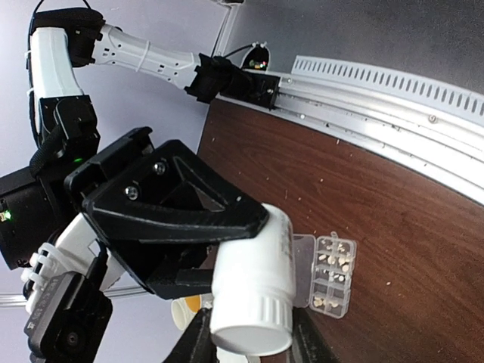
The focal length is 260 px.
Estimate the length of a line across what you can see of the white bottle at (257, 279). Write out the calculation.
Actual span: about 3.0 cm
Edge pixels: (213, 278), (294, 281)
Span in the image = sqrt((294 - 213)^2 + (281 - 278)^2) = 81 px
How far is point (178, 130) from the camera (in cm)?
72.3
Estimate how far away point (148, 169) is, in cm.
12.3
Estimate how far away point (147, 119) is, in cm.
65.0
